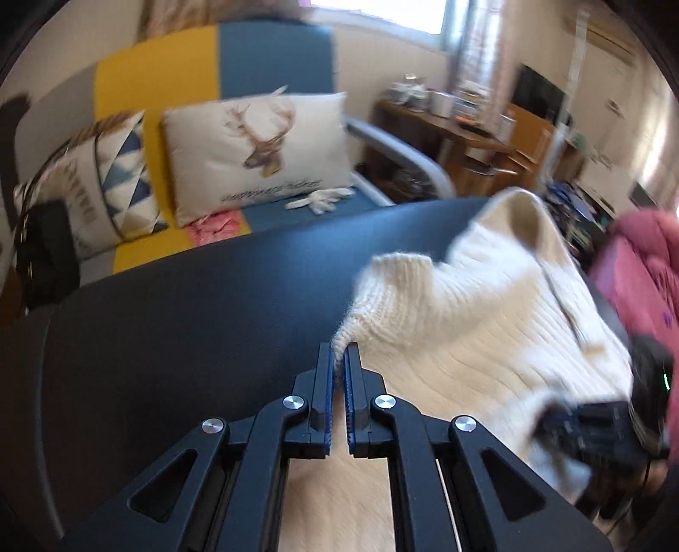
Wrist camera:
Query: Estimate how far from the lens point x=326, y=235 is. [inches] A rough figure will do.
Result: ~12 in
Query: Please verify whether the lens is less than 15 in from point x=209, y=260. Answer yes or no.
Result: yes
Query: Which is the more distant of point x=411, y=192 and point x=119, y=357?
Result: point x=411, y=192
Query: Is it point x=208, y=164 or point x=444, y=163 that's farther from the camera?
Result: point x=444, y=163
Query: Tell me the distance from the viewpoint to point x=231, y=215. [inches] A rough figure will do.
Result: ~24 in
